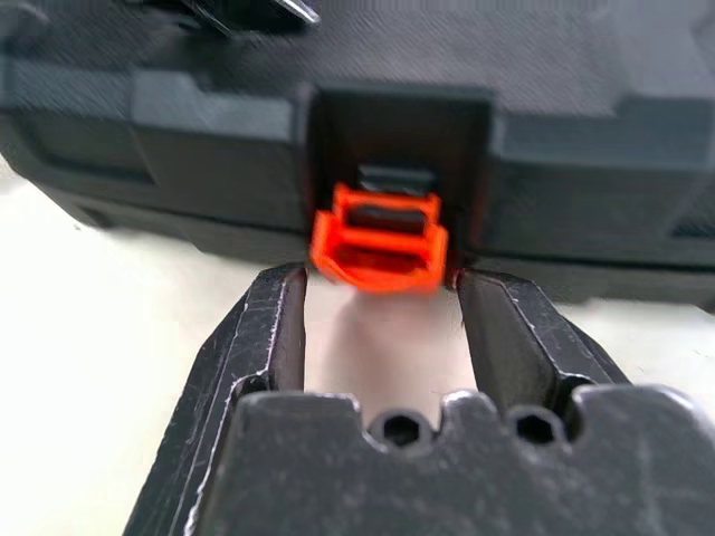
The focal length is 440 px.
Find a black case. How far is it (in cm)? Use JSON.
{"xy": [556, 116], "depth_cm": 7.9}
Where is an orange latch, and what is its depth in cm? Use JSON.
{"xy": [383, 259], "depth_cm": 10.1}
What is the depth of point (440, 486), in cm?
4.7
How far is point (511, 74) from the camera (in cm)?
8.5
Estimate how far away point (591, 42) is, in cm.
9.0
